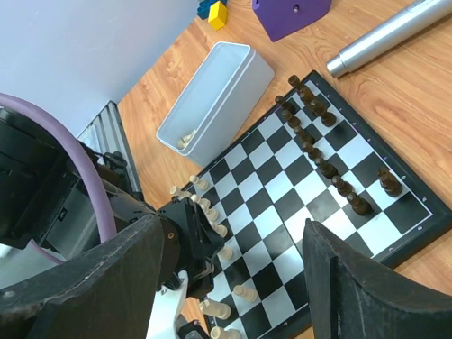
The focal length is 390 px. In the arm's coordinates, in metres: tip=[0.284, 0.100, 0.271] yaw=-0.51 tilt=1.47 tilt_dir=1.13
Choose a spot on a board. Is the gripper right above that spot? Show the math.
Board: pixel (270, 190)
Going straight down, the gripper lands at: (410, 336)
Error right in the picture ≈ -0.125 m
Error up in the picture ≈ 0.181 m
Picture right, in the arm's axes = (cos(yaw), sin(yaw)) = (cos(-0.51), sin(-0.51)) = (0.873, -0.488)
Picture up, in the arm's axes = (-sin(yaw), cos(yaw)) = (0.488, 0.873)
Move = error right × picture right + error up × picture up = -0.125 × (0.873, -0.488) + 0.181 × (0.488, 0.873) = (-0.021, 0.219) m
Goal = tip + move = (0.284, 0.100) + (-0.021, 0.219) = (0.263, 0.319) m
Length of the move = √((-0.021)² + 0.219²) = 0.220 m
Lined up (within 0.02 m)? 0.220 ≥ 0.02, so no
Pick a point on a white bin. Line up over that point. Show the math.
White bin: pixel (235, 82)
Going straight down, the gripper lands at: (410, 336)
Error right in the picture ≈ -0.155 m
Error up in the picture ≈ 0.355 m
Picture right, in the arm's axes = (cos(yaw), sin(yaw)) = (cos(-0.51), sin(-0.51)) = (0.873, -0.488)
Picture up, in the arm's axes = (-sin(yaw), cos(yaw)) = (0.488, 0.873)
Move = error right × picture right + error up × picture up = -0.155 × (0.873, -0.488) + 0.355 × (0.488, 0.873) = (0.038, 0.386) m
Goal = tip + move = (0.284, 0.100) + (0.038, 0.386) = (0.322, 0.486) m
Length of the move = √(0.038² + 0.386²) = 0.388 m
Lined up to begin with (within 0.02 m)? 0.388 ≥ 0.02, so no
